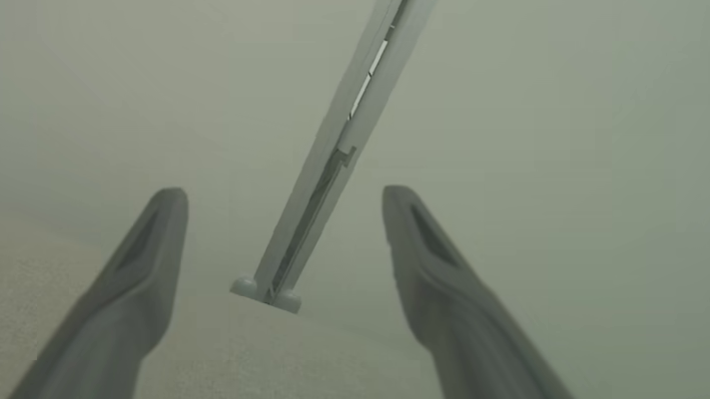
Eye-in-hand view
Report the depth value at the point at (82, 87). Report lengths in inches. 25 in.
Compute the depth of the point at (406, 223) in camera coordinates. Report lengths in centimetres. 9 cm.
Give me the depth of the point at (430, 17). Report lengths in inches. 27 in.
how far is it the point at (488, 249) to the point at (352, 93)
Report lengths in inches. 13 in.
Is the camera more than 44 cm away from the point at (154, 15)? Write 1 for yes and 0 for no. 1
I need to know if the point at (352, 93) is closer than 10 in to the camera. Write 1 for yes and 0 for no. 0
